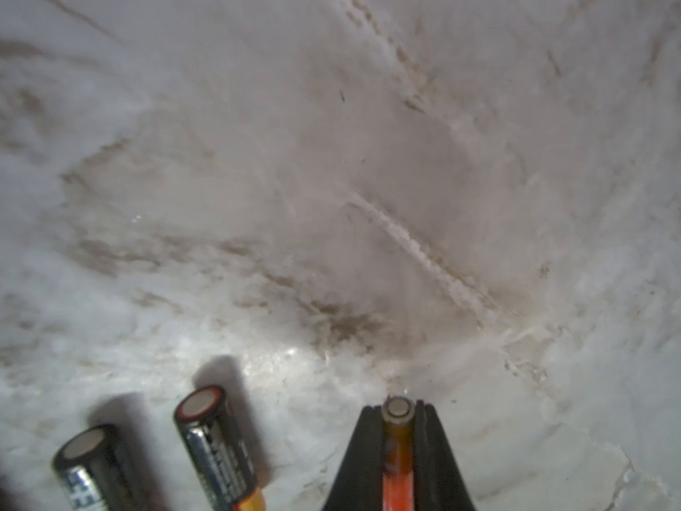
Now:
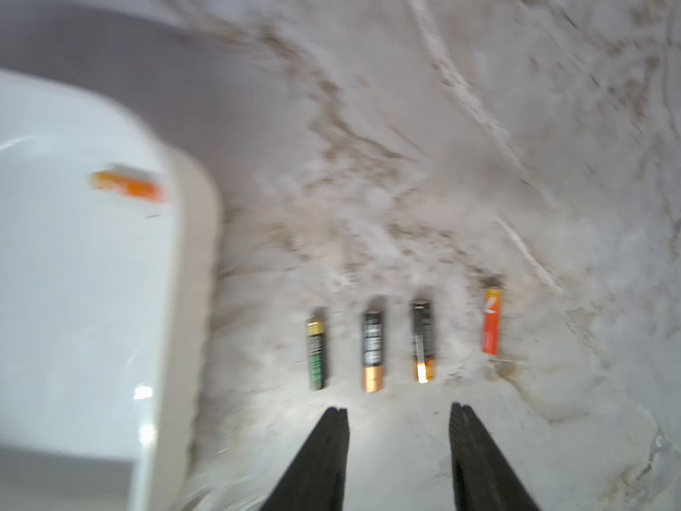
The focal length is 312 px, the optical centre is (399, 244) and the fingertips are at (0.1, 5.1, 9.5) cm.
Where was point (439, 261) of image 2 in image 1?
[234, 307]
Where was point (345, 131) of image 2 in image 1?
out of view
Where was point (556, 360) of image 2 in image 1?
[487, 419]
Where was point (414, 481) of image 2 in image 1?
out of view
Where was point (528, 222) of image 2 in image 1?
[425, 197]
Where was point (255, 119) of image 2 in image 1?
out of view
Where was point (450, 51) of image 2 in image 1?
out of view
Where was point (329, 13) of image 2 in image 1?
out of view
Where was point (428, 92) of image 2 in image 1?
out of view
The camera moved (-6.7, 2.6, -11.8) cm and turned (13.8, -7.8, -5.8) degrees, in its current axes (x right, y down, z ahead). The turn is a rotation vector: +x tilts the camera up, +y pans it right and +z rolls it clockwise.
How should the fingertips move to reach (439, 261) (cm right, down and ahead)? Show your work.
In image 1: (234, 307)
Lens distortion: small
Corrected for the turn = (234, 307) rotated by (-13.8, 7.8, 5.8) degrees = (266, 368)
Shift in x = 266 - 439 = -173 px
Pixels from centre = 266 - 399 = -133 px
Depth = (focal length × move right - pixels from centre × move ahead) / shift = (312 × (-6.7) - (-133) × (-11.8)) / (-173) = (-2090.4 - 1569.4) / (-173) = -3659.8 / (-173) = 21.2 cm
Right of the camera = (x - centre x) × depth / focal length = (439 - 399) × 21.2 / 312 = 2.7 cm
Down from the camera = (y - centre y) × depth / focal length = (261 - 244) × 21.2 / 312 = 1.2 cm
Offset = (right, down, depth) - fingertips = (2.7, 1.2, 21.2) - (0.1, 5.1, 9.5) = (2.6, -3.9, 11.7) cm
Between the fingers? no
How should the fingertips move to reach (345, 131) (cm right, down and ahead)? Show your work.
In image 1: out of view, so can't triangulate
Estimated depth ≈ 20.2 cm
Right of the camera ≈ -3.5 cm
Down from the camera ≈ -6.8 cm
Offset = (right, down, depth) - fingertips = (-3.5, -6.8, 20.2) - (0.1, 5.1, 9.5) = (-3.6, -11.9, 10.7) cm
Between the fingers? no
